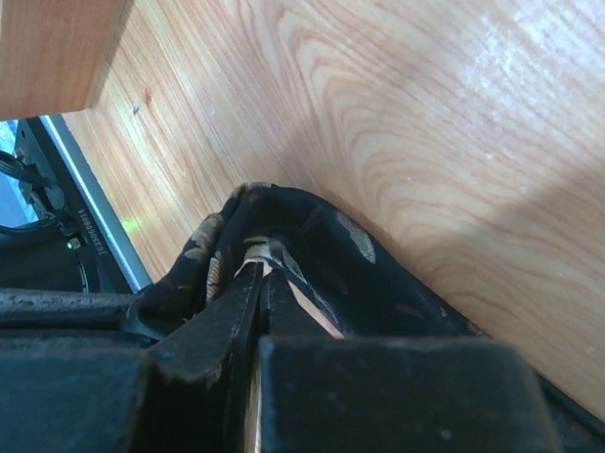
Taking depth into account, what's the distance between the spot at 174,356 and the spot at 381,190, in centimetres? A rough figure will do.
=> The distance is about 8 cm.
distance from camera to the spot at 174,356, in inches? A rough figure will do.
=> Roughly 3 in from the viewpoint.
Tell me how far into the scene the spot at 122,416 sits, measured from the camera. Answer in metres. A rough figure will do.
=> Maybe 0.03 m.
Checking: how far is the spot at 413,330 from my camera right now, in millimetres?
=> That's 135 mm.
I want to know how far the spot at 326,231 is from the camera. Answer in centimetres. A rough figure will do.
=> 14 cm from the camera.
